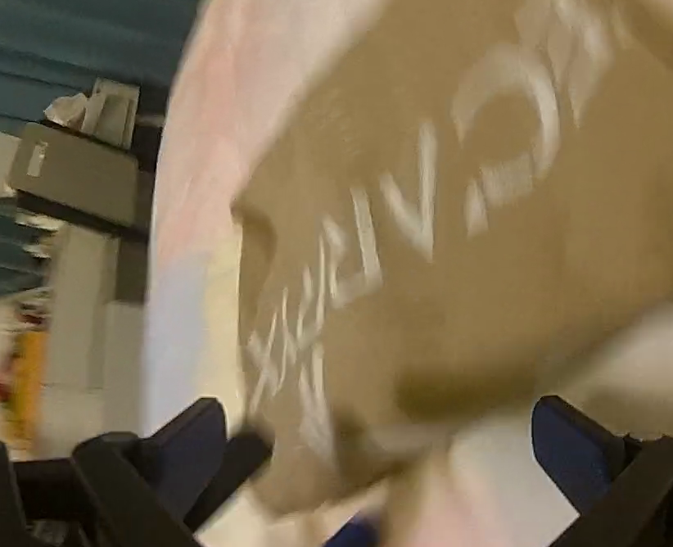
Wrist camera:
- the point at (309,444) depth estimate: 231 mm.
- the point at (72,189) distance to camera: 1427 mm.
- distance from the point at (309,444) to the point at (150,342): 498 mm.
